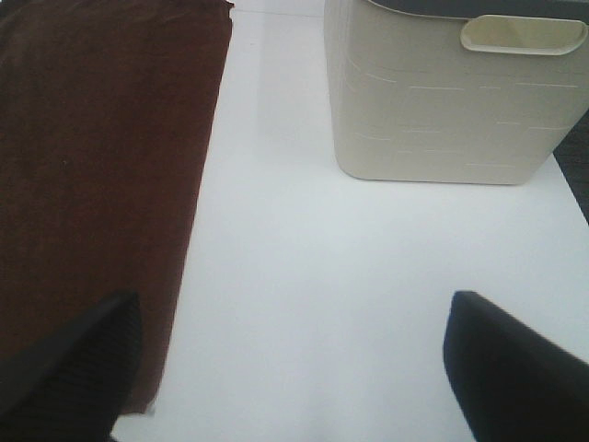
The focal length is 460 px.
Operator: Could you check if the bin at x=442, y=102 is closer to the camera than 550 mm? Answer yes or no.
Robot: Yes.
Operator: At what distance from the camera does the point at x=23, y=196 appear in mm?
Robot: Approximately 435 mm.
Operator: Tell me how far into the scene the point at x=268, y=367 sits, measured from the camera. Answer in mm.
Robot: Approximately 350 mm.
